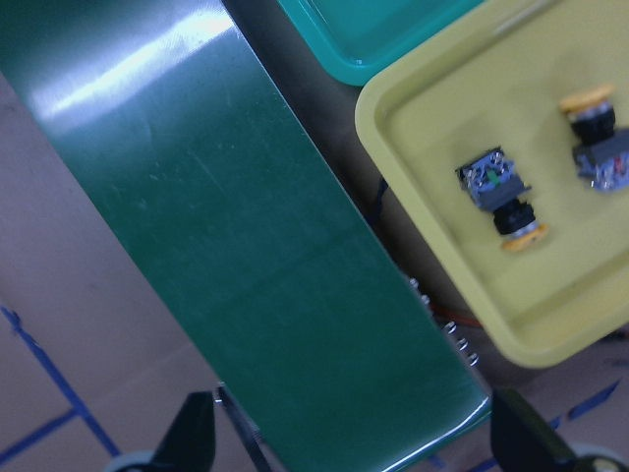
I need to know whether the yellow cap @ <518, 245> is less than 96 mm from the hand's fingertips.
no
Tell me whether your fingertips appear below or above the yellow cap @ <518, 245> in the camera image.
below
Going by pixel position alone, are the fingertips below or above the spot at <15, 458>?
above
